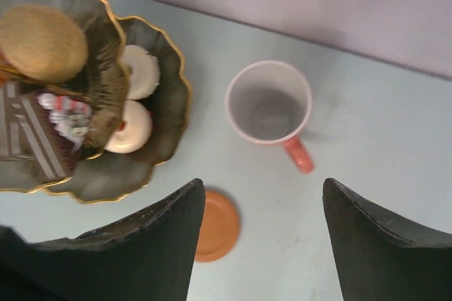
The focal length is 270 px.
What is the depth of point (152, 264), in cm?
8.2
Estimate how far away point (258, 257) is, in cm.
33.9
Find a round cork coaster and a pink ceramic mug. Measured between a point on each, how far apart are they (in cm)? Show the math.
Round cork coaster: at (221, 225), depth ≈ 34.4 cm
Pink ceramic mug: at (269, 101), depth ≈ 34.9 cm
Gap across the image ≈ 17.0 cm
Depth gap = 34.9 - 34.4 = 0.5 cm
Total distance = sqrt(gap across the image^2 + depth gap^2) = sqrt(17.0^2 + 0.5^2) = 17.0 cm
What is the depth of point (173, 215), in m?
0.10
